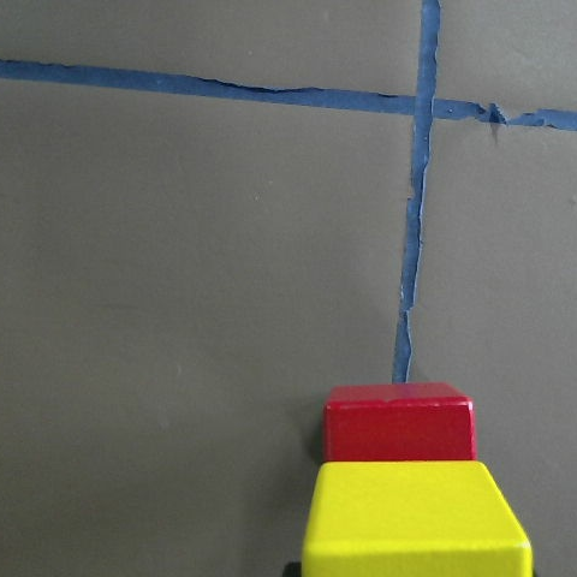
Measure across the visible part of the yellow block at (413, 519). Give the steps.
Real size ≈ 5.3 cm
Opposite edges: (309, 519), (516, 519)
Size in the image = 516 − 309 = 207 px
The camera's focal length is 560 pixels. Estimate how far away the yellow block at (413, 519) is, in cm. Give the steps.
Distance = focal length × real size / size in the image = 560 × 5.3 / 207 = 14.3 cm
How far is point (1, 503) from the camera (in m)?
0.270
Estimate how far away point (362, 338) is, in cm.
28.0
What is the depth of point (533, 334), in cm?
28.3
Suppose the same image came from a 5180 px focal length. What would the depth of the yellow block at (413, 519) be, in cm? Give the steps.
Distance = focal length × real size / size in the image = 5180 × 5.3 / 207 = 132.6 cm
